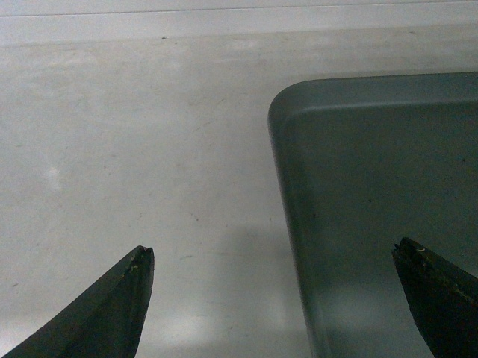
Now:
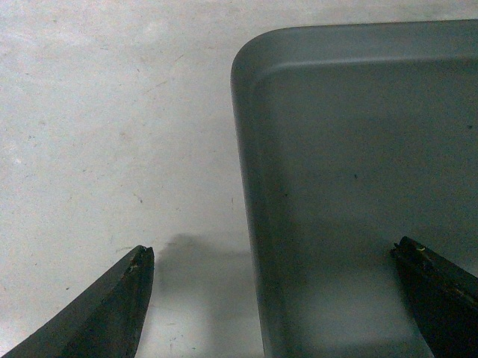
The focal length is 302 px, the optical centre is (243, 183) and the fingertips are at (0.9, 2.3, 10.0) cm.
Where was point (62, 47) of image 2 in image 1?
[124, 93]
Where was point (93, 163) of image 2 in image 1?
[157, 188]
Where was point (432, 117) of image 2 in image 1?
[430, 152]
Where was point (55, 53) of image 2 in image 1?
[119, 98]
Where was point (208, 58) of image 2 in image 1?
[243, 102]
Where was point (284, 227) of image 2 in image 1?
[313, 241]
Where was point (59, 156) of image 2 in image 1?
[129, 183]
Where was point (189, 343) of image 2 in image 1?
[242, 331]
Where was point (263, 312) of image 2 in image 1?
[302, 306]
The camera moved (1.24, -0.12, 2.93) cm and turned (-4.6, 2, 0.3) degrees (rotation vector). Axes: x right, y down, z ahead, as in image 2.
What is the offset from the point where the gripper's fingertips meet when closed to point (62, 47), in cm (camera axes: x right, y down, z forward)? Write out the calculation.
In image 1: (124, 93)
Lens distortion: small
Without the rotation = (124, 93) rotated by (4.6, -2, -0.3) degrees = (108, 65)
Shift in x = 108 - 62 = 46 px
Pixels from centre = 108 - 243 = -135 px
Depth = (focal length * move right - pixels from centre * move ahead) / shift = (302 * 1.24 - (-135) * 2.93) / 46 = (374.48 - (-395.55)) / 46 = 770.03 / 46 = 16.7 cm
Right of the camera = (x - centre x) * depth / focal length = (62 - 243) * 16.7 / 302 = -10.0 cm
Down from the camera = (y - centre y) * depth / focal length = (47 - 183) * 16.7 / 302 = -7.5 cm
From the fingertips = (right, down, depth) - fingertips = (-10.0, -7.5, 16.7) - (0.9, 2.3, 10.0) = (-10.9, -9.8, 6.7) cm
Between the fingers? no
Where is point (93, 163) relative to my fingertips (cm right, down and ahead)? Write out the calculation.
In image 1: (157, 188)
Lens distortion: small
Without the rotation = (157, 188) rotated by (4.6, -2, -0.3) degrees = (145, 164)
Shift in x = 145 - 93 = 52 px
Pixels from centre = 145 - 243 = -98 px
Depth = (focal length * move right - pixels from centre * move ahead) / shift = (302 * 1.24 - (-98) * 2.93) / 52 = (374.48 - (-287.14)) / 52 = 661.62 / 52 = 12.7 cm
Right of the camera = (x - centre x) * depth / focal length = (93 - 243) * 12.7 / 302 = -6.3 cm
Down from the camera = (y - centre y) * depth / focal length = (163 - 183) * 12.7 / 302 = -0.8 cm
From the fingertips = (right, down, depth) - fingertips = (-6.3, -0.8, 12.7) - (0.9, 2.3, 10.0) = (-7.2, -3.1, 2.7) cm
Between the fingers? no
